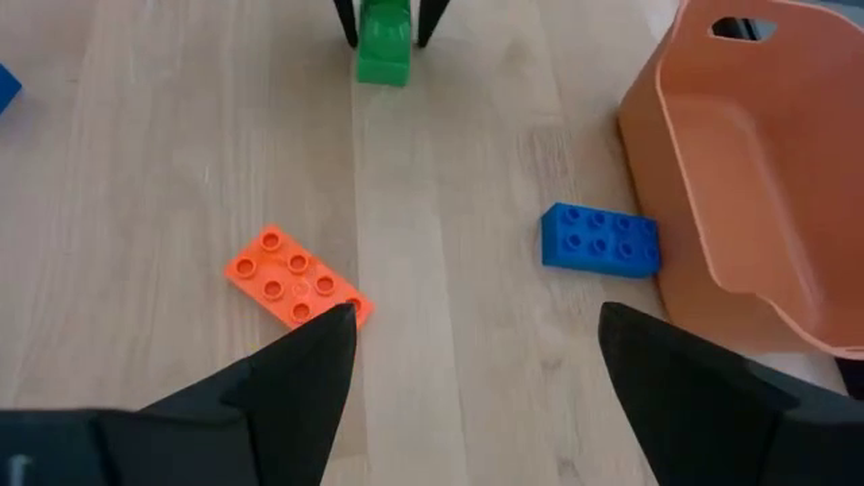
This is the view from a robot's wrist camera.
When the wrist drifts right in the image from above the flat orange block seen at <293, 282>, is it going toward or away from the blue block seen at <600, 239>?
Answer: Toward
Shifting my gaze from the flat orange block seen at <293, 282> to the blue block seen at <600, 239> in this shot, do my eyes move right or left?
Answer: Right
